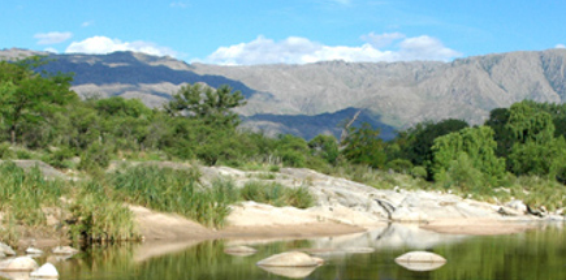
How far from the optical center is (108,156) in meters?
40.5

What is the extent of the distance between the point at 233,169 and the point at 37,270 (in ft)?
89.8

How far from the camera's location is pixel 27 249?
71.5ft

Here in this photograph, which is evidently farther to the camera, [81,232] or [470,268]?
[81,232]

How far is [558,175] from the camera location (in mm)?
69563

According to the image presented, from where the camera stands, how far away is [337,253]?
2210 centimetres

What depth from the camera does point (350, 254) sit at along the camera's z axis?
70.8ft

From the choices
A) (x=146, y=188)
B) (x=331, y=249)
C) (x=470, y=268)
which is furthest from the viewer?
(x=146, y=188)

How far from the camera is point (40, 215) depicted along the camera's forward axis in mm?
23953

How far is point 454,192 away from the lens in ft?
176

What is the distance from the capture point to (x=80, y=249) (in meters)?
22.7

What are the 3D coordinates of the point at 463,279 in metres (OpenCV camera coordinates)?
(3.97, 3.06, 16.76)

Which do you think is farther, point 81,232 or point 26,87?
point 26,87

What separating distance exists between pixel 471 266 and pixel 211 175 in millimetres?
20300

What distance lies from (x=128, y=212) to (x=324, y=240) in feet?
22.0

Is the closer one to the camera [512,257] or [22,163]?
[512,257]

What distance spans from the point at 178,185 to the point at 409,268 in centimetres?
1234

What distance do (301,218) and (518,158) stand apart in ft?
162

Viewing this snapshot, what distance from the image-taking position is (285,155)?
207 feet

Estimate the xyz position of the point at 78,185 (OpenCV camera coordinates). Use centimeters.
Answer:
(-682, 154, 2663)

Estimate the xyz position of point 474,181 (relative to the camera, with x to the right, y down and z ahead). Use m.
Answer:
(14.08, 3.05, 56.47)

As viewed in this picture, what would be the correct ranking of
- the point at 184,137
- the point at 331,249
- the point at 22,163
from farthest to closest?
the point at 184,137 > the point at 22,163 > the point at 331,249

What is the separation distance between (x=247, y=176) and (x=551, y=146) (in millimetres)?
43358
